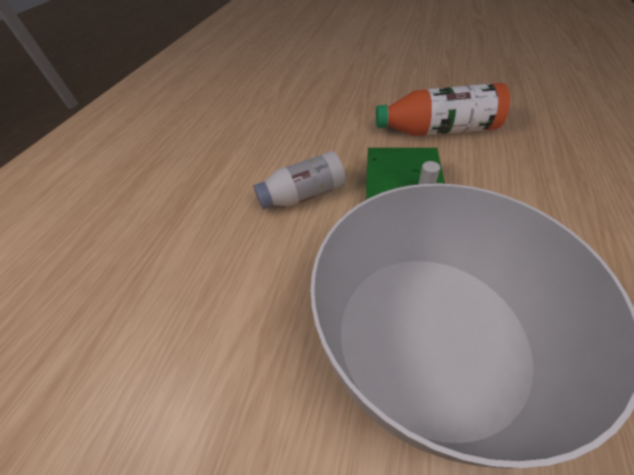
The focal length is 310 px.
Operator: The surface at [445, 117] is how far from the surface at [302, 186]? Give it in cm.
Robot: 21.4 cm
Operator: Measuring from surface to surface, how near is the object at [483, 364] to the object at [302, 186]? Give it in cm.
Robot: 10.5 cm
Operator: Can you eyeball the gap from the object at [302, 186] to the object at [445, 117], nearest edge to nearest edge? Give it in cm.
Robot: 9.4 cm
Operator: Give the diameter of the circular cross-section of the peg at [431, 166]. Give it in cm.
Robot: 1.6 cm
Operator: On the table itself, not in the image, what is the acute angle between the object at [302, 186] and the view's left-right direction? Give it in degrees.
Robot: 24 deg
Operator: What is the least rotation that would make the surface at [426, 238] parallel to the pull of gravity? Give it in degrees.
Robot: 14 deg
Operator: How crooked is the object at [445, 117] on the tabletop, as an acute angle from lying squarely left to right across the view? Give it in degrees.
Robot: 1 deg
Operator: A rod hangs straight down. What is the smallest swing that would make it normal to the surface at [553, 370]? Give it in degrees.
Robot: 74 deg
